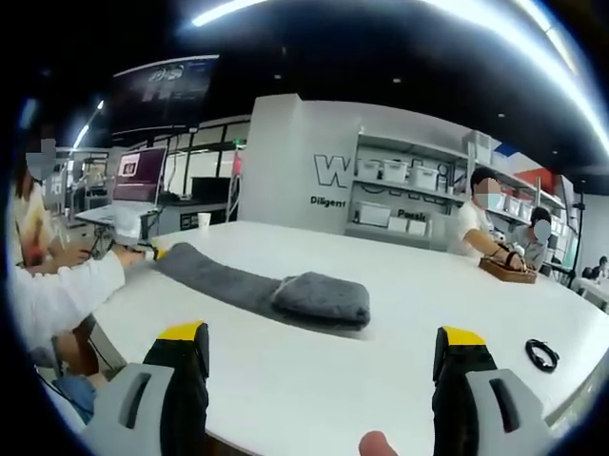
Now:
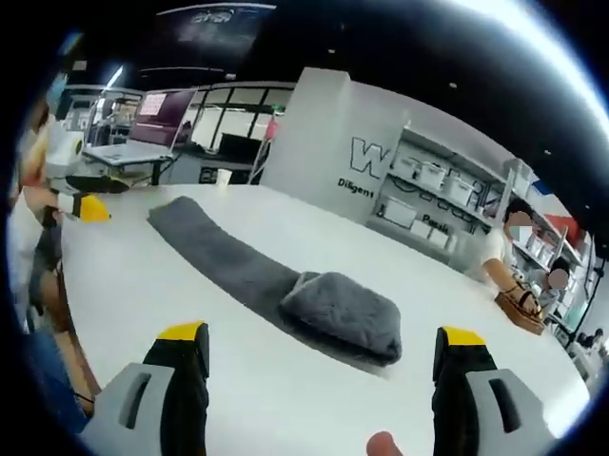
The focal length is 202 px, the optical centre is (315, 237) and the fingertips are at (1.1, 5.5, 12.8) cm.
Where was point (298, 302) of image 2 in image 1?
[282, 296]
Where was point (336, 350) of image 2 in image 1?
[318, 325]
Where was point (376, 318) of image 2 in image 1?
[345, 296]
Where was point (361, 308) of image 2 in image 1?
[331, 291]
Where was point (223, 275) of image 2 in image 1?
[225, 293]
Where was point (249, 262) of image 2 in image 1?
[244, 281]
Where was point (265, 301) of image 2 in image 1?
[261, 303]
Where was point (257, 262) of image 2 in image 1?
[250, 280]
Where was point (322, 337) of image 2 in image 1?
[305, 318]
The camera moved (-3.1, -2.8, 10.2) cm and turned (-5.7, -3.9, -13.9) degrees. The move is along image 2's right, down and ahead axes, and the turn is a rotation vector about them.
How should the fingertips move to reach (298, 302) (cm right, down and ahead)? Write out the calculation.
Same point in image 1: (282, 296)
Lens distortion: small
With the camera's turn undone = (282, 296) rotated by (5.7, 3.9, 13.9) degrees = (286, 267)
Parallax in y = 267 - 302 = -35 px
Pixels from centre = 267 - 237 = 30 px
Depth = (focal length * move down - pixels from centre * move ahead) / parallax = (202 * (-2.8) - 30 * 10.2) / (-35) = (-565.6 - 306) / (-35) = -871.6 / (-35) = 24.9 cm
Right of the camera ~ -2.2 cm
Down from the camera ~ 8.4 cm
Offset = (right, down, depth) - fingertips = (-2.2, 8.4, 24.9) - (1.1, 5.5, 12.8) = (-3.3, 2.9, 12.1) cm
Would closing now pinch that exact spot? no
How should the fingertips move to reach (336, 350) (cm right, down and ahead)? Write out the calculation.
Same point in image 1: (318, 325)
Lens distortion: too large to triangulate
Depth ~ 23.7 cm
Right of the camera ~ 2.8 cm
Down from the camera ~ 15.0 cm
Offset = (right, down, depth) - fingertips = (2.8, 15.0, 23.7) - (1.1, 5.5, 12.8) = (1.7, 9.5, 10.9) cm
Would closing now pinch that exact spot? no
